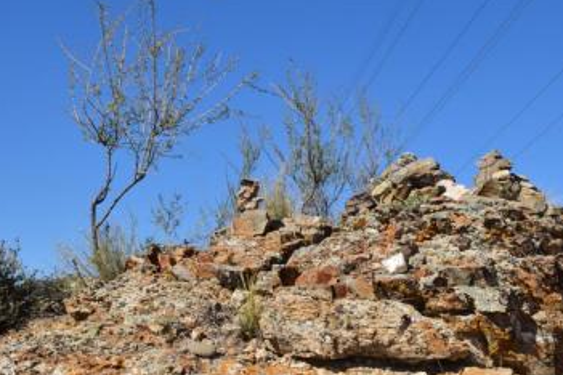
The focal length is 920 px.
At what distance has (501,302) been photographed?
7.27 metres

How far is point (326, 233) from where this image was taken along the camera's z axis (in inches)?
364

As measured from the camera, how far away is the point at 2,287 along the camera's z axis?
31.3 ft

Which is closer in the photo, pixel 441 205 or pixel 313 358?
pixel 313 358

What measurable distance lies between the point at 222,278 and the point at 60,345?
161cm

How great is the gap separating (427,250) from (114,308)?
2.90 meters

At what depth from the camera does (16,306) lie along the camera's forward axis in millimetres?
9350

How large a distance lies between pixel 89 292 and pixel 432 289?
363cm

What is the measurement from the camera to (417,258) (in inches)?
314

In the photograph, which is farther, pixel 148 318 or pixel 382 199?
pixel 382 199

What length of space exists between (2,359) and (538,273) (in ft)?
14.7

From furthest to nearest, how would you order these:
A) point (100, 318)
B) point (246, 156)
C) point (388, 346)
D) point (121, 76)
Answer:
point (246, 156) → point (121, 76) → point (100, 318) → point (388, 346)

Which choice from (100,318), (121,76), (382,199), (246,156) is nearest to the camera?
(100,318)

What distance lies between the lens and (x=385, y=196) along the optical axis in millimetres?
10166

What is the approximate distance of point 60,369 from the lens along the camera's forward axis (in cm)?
739

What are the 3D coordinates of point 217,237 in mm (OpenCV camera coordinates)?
(-676, 532, 9778)

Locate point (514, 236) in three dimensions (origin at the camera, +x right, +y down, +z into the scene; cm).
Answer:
(204, 43, 809)

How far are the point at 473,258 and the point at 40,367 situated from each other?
3.65 metres

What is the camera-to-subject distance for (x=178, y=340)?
25.6 ft

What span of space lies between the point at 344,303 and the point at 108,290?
2.71 metres

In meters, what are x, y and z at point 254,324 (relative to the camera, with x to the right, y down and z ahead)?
(-0.23, 1.14, 7.77)

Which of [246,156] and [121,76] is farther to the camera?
[246,156]

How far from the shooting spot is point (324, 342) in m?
7.19
